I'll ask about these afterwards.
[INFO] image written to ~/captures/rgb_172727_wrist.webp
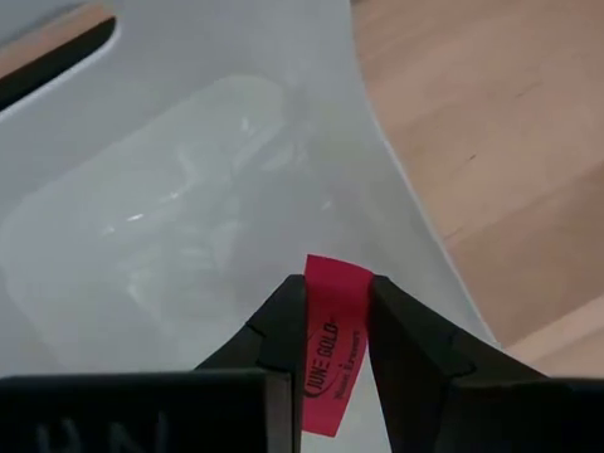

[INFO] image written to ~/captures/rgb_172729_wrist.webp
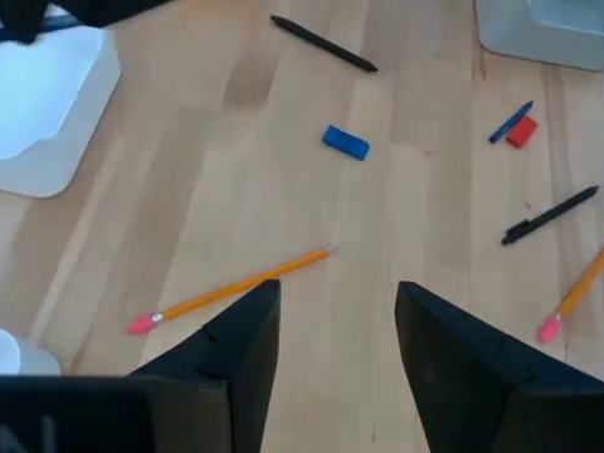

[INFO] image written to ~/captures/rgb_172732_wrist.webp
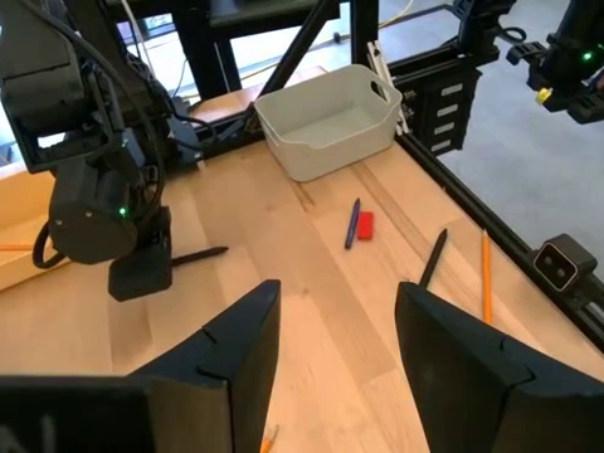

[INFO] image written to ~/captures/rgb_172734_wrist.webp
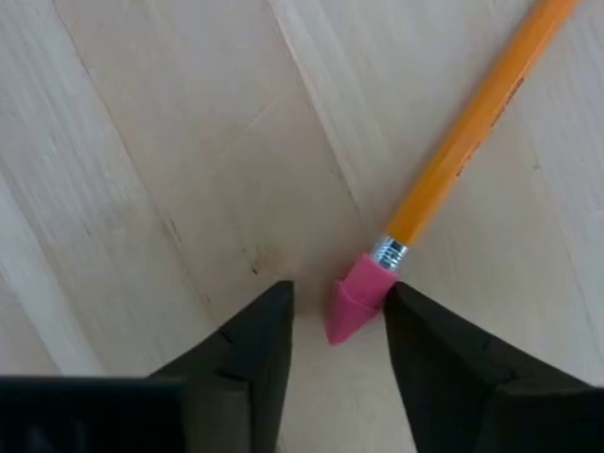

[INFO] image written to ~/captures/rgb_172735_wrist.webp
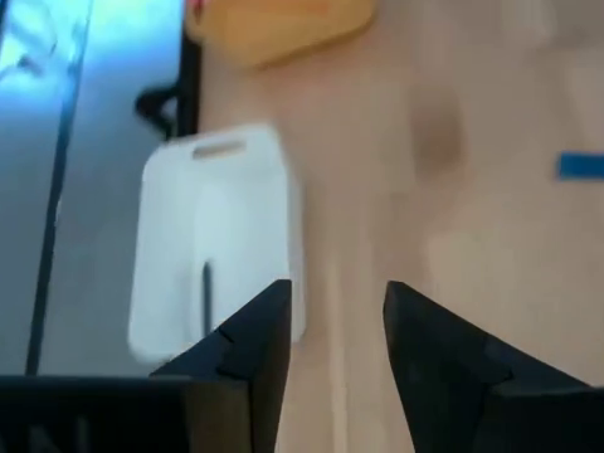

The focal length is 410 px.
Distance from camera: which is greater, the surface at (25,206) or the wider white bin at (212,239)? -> surface at (25,206)
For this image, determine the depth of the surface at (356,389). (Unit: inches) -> 13.7
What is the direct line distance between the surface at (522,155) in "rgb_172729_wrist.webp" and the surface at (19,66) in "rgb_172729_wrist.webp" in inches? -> 22.0
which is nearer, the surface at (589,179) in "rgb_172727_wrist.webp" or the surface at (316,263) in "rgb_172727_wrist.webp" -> surface at (316,263) in "rgb_172727_wrist.webp"
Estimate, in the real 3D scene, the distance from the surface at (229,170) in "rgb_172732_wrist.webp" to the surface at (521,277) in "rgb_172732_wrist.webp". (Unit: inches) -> 17.3
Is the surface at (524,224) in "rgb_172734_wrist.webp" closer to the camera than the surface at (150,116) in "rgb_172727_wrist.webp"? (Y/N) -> Y
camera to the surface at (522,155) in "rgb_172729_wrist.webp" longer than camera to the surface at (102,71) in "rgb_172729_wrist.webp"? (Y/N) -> Y
